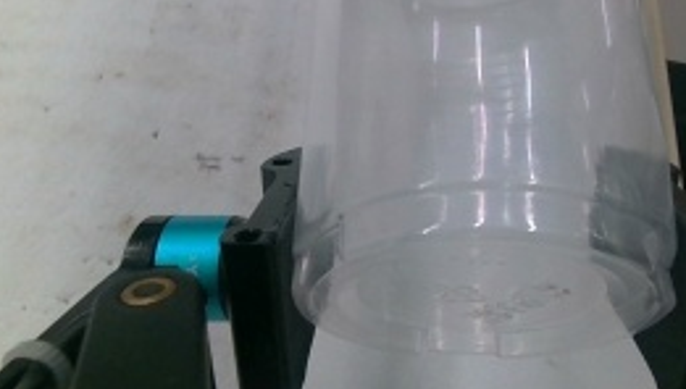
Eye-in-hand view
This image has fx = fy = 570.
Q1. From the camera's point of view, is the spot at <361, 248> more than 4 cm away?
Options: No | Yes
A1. Yes

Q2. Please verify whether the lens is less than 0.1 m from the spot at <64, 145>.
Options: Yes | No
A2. No

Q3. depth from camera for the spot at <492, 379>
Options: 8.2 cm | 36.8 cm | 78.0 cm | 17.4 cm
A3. 17.4 cm

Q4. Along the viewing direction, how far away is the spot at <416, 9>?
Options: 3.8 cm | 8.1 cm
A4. 8.1 cm

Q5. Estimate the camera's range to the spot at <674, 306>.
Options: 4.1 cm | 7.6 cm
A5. 7.6 cm

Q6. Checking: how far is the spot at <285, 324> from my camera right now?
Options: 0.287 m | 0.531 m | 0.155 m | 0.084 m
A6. 0.084 m

